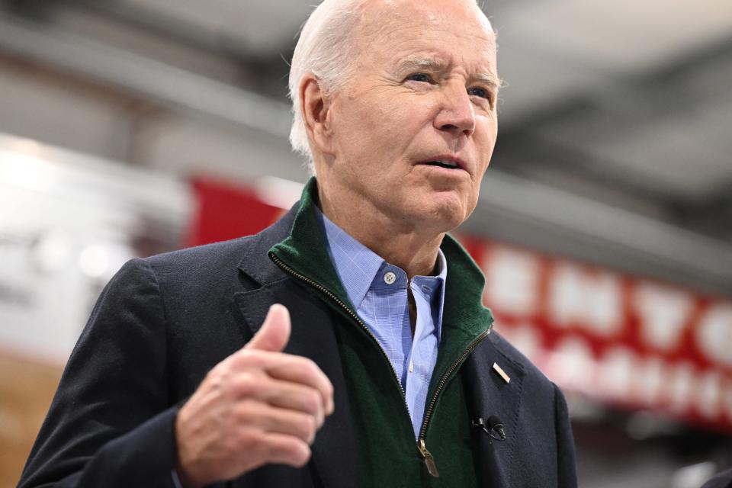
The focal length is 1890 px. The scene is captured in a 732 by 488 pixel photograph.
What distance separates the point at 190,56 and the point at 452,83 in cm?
1048

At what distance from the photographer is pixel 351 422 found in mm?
2770

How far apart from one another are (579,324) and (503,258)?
2.58 feet

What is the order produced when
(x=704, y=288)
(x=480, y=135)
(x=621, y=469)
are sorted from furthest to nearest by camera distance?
(x=704, y=288)
(x=621, y=469)
(x=480, y=135)

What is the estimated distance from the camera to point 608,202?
57.2ft

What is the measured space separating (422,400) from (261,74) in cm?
1134

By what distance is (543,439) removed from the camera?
3318 mm

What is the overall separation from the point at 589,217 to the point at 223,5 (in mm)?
4510

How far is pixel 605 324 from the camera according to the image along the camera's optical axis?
11734mm

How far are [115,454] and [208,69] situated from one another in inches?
455

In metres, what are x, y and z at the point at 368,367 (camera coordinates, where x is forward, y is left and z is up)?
(2.93, 0.00, -0.19)

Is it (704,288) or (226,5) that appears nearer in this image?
(226,5)

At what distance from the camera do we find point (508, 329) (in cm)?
1088

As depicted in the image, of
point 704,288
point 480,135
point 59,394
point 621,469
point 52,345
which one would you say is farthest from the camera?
point 704,288

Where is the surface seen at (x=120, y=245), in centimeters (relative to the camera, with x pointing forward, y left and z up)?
(896, 116, -1)

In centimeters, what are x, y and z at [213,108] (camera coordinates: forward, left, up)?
(1279, 103, 92)

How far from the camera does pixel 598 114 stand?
49.1 feet

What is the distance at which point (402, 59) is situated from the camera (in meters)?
3.25

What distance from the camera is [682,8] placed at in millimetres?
11633

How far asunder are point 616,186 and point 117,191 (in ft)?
29.6

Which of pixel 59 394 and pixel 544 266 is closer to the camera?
pixel 59 394

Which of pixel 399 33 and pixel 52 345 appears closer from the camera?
pixel 399 33

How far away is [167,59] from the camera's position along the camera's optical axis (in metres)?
13.3
